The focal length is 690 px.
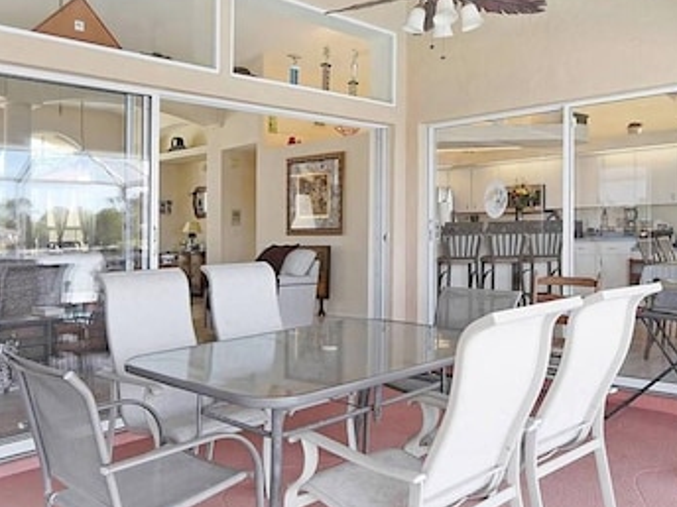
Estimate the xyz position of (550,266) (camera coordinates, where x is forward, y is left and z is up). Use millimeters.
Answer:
(5272, -1559, -83)

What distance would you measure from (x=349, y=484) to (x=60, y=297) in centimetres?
229

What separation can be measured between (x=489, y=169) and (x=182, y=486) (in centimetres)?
395

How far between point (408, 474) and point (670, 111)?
142 inches

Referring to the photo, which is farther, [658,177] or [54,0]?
[658,177]

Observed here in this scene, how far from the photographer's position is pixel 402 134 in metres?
5.72

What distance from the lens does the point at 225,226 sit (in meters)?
9.95

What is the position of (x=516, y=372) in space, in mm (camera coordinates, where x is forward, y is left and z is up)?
(1986, -489, -325)

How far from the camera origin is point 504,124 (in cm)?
538

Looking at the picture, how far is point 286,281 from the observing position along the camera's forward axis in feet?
23.2

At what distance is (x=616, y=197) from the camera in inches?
193

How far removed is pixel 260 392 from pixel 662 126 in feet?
11.8

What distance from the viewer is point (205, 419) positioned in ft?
9.45

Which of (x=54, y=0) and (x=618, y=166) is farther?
(x=618, y=166)

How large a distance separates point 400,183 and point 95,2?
286cm

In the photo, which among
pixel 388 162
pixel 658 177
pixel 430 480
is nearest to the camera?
pixel 430 480

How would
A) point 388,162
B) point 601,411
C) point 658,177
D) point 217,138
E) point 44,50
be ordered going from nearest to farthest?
point 601,411 → point 44,50 → point 658,177 → point 388,162 → point 217,138

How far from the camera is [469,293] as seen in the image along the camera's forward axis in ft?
14.0

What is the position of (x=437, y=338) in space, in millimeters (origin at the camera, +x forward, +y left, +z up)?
(3158, -437, -374)

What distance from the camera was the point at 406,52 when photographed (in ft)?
18.8

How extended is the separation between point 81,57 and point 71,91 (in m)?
0.21

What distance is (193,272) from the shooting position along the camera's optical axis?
34.0 ft

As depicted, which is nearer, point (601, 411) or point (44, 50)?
point (601, 411)
